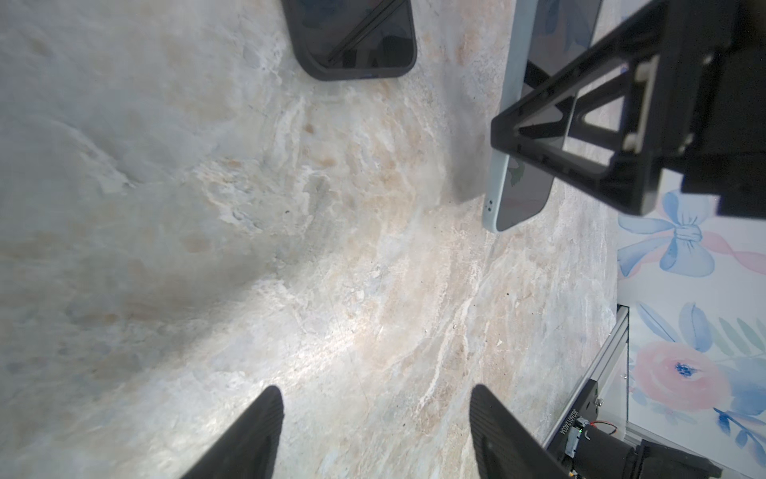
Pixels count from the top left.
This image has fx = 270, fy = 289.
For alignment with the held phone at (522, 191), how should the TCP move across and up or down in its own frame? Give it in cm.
It's 10.0 centimetres right and 3.8 centimetres up in the gripper's frame.
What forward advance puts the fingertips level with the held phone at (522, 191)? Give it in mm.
111 millimetres ahead.
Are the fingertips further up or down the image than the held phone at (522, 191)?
The fingertips are further down in the image.
